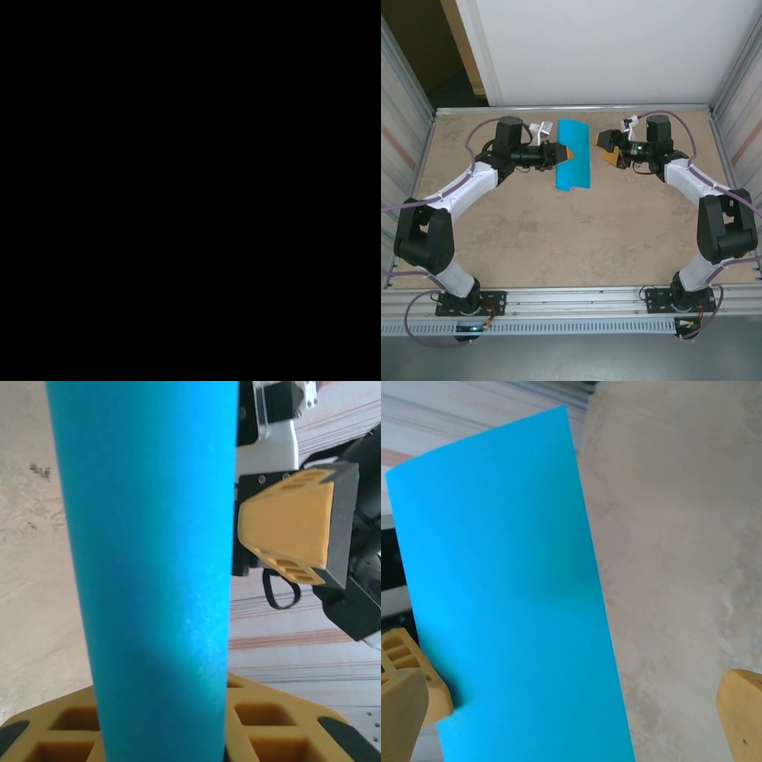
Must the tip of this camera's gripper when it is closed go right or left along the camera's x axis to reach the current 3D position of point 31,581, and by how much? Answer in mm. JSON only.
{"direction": "left", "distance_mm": 164}

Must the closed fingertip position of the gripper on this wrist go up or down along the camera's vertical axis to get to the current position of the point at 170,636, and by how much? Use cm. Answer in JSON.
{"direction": "up", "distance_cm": 2.4}

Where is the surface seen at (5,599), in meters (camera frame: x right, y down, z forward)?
(-0.180, 0.027, 0.286)

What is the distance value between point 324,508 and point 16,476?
0.323 m

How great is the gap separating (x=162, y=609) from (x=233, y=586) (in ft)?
2.317

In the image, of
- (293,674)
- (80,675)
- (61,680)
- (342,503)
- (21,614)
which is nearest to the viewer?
(342,503)

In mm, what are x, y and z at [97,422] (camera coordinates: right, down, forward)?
(-11, -18, 37)

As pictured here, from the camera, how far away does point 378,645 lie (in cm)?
29.4

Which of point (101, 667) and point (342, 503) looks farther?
point (342, 503)

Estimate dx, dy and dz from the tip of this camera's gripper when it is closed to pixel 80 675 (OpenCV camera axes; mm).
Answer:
(-125, 90, 266)

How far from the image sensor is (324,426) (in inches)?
22.73

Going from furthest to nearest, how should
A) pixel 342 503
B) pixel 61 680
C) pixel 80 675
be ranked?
pixel 80 675 → pixel 61 680 → pixel 342 503

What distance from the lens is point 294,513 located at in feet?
0.402

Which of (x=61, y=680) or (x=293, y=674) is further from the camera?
(x=293, y=674)

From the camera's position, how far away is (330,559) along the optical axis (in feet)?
0.424

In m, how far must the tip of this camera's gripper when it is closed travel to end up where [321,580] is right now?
0.086

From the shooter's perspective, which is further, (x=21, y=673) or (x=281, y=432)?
(x=21, y=673)

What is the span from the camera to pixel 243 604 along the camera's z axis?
2.466ft

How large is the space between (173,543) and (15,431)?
1.250 feet

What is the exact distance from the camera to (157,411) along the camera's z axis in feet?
0.120

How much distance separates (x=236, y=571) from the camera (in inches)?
8.42

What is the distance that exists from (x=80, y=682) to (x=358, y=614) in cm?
30.0

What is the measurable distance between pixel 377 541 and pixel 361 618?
65mm

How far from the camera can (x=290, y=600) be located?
0.716 metres

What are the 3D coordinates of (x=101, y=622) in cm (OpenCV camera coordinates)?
(-1.3, 0.7, 4.4)

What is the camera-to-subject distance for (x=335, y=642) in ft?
2.370

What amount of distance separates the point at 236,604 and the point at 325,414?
428mm
